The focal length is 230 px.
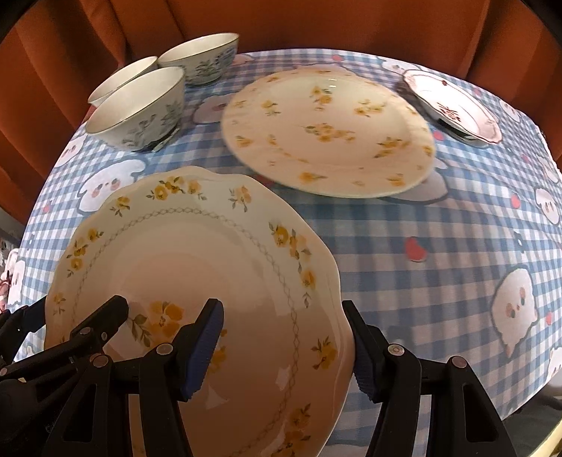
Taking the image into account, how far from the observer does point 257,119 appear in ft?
0.66

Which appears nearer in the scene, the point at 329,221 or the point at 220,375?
the point at 220,375

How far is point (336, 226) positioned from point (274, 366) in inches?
4.37

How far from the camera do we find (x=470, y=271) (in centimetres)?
14.9

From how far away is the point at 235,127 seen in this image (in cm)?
18.4

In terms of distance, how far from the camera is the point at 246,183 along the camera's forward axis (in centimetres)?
12.8

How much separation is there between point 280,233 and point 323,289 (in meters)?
0.04

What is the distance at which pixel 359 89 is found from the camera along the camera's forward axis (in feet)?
0.73

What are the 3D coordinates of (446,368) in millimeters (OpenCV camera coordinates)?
(63, 51, 57)

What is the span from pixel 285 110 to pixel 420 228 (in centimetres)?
17.9

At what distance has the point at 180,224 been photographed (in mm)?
143

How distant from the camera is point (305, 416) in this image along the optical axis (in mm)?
77

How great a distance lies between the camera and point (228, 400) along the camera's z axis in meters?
0.10

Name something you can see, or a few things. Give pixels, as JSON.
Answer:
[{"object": "small pink-rimmed plate", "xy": [452, 102]}]

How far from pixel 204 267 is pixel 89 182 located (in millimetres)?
240

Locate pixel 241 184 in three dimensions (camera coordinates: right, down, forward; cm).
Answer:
(-2.2, -2.5, 12.9)

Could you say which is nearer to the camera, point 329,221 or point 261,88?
point 329,221

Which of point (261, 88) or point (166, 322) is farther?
point (261, 88)
